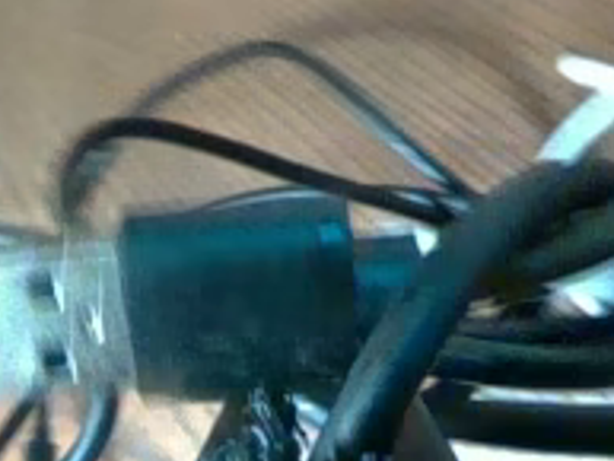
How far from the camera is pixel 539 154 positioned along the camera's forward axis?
270 mm

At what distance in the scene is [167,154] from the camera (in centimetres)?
35.3

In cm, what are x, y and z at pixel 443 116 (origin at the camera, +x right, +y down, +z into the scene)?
(3.8, -3.3, 28.9)

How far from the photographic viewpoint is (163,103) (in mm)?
358

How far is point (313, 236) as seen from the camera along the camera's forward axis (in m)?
0.101

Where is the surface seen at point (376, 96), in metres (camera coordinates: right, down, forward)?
(0.021, -0.040, 0.304)

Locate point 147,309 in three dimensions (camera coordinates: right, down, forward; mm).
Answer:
(-15, 7, 99)

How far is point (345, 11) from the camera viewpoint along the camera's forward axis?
0.316 metres

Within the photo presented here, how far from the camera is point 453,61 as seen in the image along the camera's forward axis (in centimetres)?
28.9

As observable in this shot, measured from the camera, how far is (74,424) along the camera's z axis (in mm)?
359

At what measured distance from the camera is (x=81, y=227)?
1.229 feet

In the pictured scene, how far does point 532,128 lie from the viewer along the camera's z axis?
0.272m
